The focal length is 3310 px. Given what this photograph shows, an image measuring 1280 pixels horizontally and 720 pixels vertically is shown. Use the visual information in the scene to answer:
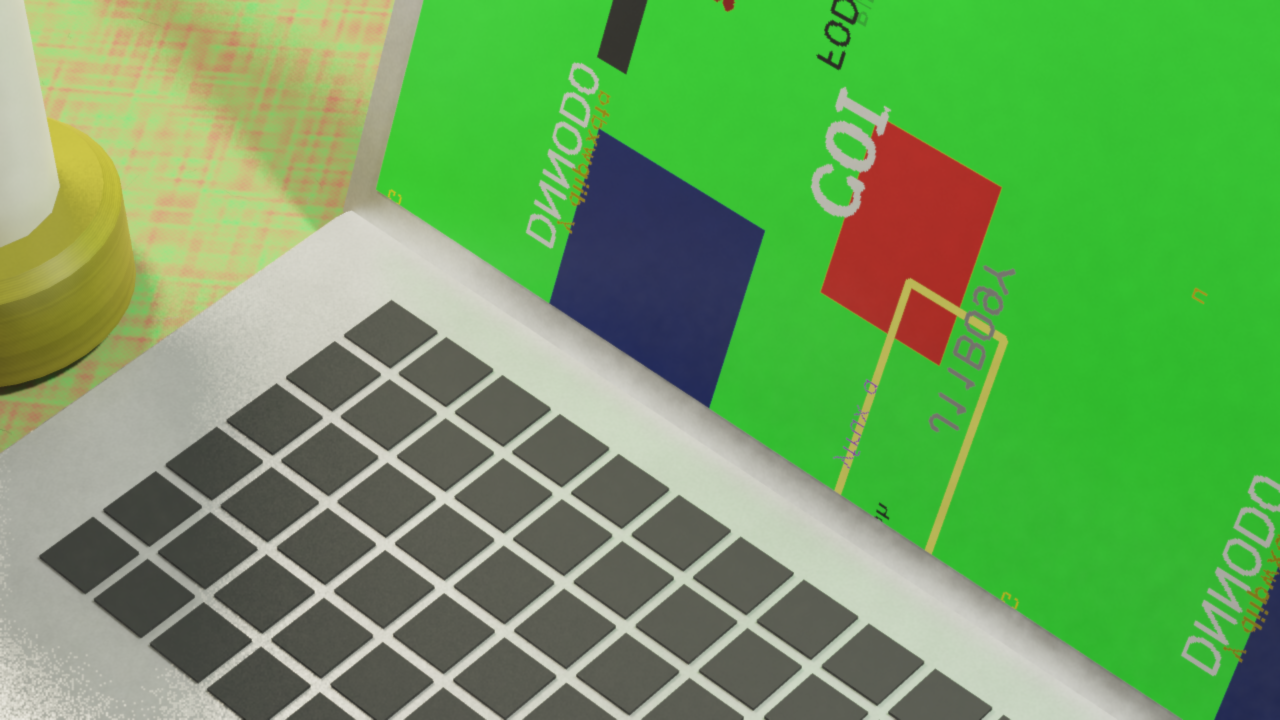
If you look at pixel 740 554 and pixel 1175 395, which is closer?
pixel 1175 395

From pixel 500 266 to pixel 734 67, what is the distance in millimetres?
91

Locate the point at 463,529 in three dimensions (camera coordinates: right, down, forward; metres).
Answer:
(-0.040, 0.039, 0.753)

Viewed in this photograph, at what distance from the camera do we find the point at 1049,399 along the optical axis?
2.316ft

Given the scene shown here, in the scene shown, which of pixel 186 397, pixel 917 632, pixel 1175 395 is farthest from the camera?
pixel 186 397

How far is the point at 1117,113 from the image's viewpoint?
680mm

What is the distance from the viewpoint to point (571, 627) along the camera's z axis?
73.2cm

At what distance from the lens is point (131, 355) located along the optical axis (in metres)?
0.812

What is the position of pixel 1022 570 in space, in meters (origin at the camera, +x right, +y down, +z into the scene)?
(0.083, 0.046, 0.720)

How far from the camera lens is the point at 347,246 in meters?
0.820

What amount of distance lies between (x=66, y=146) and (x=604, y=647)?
19.6 cm

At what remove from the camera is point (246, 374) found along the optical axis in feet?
2.591

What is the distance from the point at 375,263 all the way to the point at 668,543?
0.118 meters

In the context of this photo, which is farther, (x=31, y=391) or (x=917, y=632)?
(x=31, y=391)

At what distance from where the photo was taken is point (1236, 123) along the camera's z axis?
2.176 feet

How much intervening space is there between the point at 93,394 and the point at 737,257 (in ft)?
0.521

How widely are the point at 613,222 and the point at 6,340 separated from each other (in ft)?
0.487

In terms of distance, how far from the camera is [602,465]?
76.7cm

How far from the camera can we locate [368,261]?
81.6 centimetres

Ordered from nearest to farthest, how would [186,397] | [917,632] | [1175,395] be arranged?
[1175,395]
[917,632]
[186,397]

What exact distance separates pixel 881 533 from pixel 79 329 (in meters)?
0.204

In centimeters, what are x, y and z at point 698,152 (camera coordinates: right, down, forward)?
(1.3, -4.7, 75.3)
